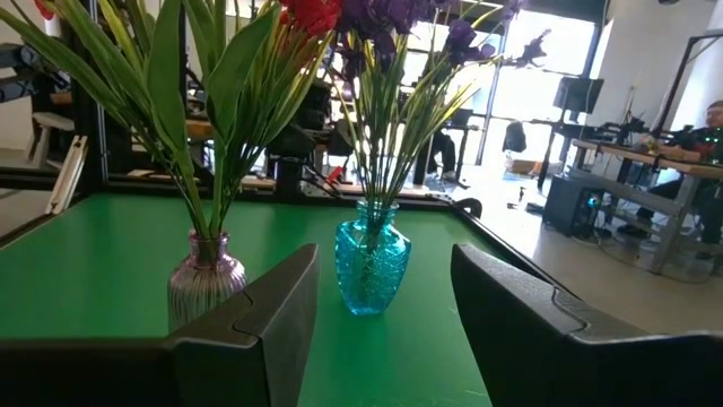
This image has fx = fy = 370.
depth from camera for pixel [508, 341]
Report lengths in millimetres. ~76 mm
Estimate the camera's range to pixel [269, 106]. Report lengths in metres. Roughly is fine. ~0.25 m
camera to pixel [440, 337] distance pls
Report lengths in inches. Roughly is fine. ~15 in
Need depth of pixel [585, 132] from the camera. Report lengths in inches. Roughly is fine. ~143 in
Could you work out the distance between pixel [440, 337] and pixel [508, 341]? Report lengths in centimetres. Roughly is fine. ~34 cm
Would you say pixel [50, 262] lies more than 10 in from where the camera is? yes
